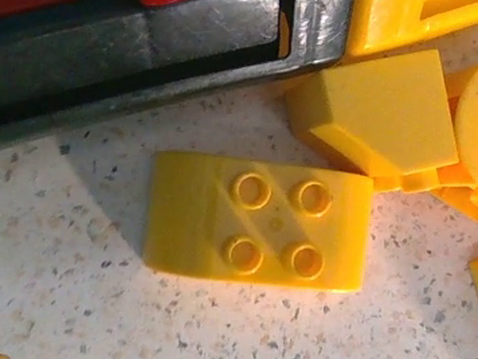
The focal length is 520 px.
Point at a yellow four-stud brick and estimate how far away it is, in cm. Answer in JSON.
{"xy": [258, 222], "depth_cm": 13.2}
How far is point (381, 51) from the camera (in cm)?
13.4
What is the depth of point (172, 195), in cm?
13.7
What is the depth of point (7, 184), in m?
0.140
